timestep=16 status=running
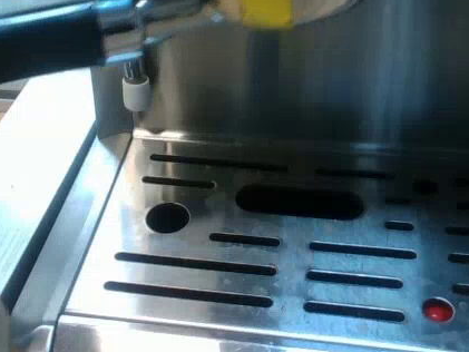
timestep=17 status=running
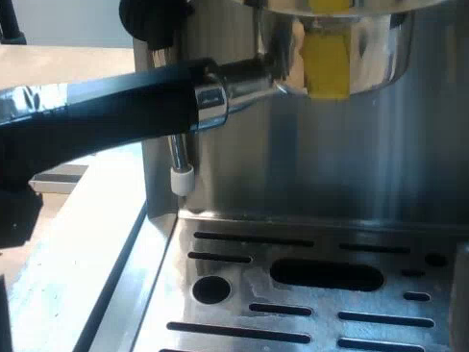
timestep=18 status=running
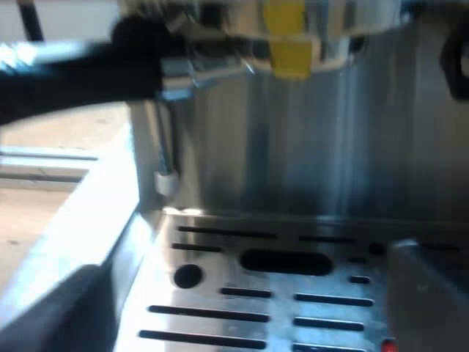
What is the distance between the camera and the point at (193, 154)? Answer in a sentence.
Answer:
The camera is 27.9cm from the point at (193, 154).
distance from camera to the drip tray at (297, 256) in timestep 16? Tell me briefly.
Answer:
About 27.5cm.
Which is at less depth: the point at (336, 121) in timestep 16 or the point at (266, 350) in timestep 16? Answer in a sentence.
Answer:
I'd say the point at (266, 350) in timestep 16.
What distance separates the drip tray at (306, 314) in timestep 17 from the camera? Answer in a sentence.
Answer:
The drip tray at (306, 314) in timestep 17 sits about 27.6cm away.
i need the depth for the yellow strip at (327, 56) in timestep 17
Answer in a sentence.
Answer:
The camera is 20.2cm from the yellow strip at (327, 56) in timestep 17.
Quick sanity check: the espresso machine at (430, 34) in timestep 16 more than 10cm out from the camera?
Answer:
yes
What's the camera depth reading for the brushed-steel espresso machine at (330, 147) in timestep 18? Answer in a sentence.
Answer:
It's about 26.6cm away.
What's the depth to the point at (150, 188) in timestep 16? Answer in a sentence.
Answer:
Its depth is about 30.8cm.
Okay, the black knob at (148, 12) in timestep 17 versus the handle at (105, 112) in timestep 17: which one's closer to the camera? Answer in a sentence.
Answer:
The handle is in front.
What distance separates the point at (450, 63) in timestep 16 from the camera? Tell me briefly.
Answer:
Close to 29.3cm.
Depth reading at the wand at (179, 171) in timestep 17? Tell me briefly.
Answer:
About 31.4cm.
